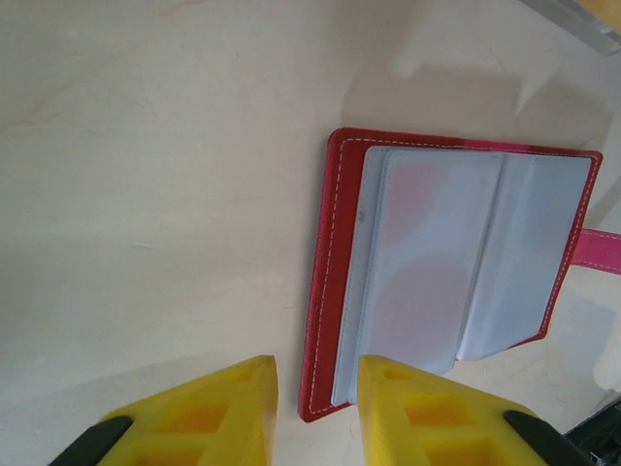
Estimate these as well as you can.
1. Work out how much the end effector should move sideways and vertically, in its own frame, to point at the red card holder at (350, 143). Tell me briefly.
You'd move 1.0cm right and 4.7cm up.
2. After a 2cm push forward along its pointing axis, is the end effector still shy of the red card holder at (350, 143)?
Yes.
